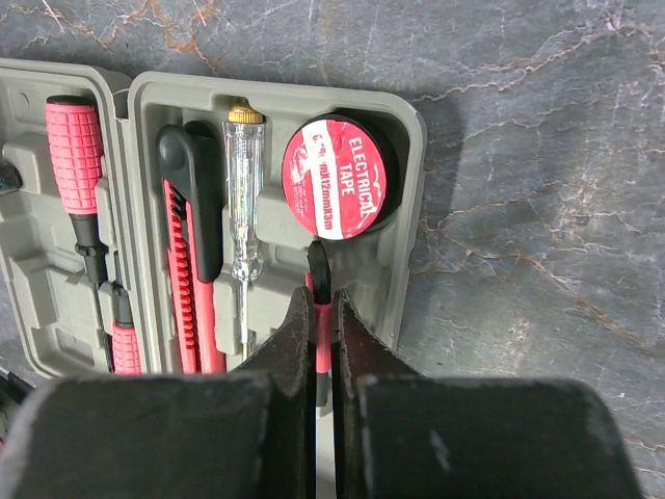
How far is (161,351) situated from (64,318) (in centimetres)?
9.6

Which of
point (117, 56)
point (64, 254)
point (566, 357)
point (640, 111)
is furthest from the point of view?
point (64, 254)

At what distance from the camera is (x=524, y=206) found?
0.447 ft

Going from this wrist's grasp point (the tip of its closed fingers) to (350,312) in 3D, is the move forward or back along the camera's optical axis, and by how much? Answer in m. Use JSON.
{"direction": "back", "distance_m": 0.031}

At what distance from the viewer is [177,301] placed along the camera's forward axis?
197 millimetres

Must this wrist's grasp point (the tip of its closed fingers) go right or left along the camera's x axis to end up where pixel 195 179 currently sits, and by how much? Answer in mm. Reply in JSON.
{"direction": "left", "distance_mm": 52}

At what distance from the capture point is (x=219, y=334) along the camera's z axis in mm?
196

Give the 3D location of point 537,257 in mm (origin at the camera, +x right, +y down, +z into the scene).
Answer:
(71, 2, 140)

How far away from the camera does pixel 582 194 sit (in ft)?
0.420

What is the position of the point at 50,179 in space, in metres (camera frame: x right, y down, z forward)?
(-0.152, -0.039, 0.219)

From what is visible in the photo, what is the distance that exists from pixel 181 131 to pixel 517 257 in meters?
0.136

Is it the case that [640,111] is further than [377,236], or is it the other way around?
[377,236]

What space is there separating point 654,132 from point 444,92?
0.201ft

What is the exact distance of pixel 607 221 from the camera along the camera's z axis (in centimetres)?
12.7

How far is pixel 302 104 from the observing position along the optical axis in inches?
5.58

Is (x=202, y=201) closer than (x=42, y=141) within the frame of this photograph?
Yes

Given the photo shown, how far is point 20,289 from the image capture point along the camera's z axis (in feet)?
0.836

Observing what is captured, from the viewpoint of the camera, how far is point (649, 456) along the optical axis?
0.479 ft

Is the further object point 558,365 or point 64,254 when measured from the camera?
point 64,254

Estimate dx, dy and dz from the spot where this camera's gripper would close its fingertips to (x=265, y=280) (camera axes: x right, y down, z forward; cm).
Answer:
(-2.6, -0.5, 2.7)

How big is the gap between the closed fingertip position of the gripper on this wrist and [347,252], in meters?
0.025

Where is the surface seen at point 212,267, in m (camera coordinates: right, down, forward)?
(-0.053, 0.007, 0.181)

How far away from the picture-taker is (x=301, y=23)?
0.486 ft

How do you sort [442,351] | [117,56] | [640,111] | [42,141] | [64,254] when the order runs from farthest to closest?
[64,254] > [42,141] > [117,56] > [442,351] > [640,111]

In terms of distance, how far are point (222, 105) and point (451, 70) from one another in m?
0.084

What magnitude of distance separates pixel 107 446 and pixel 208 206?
14.8 centimetres

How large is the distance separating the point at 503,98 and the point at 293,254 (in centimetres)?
9.8
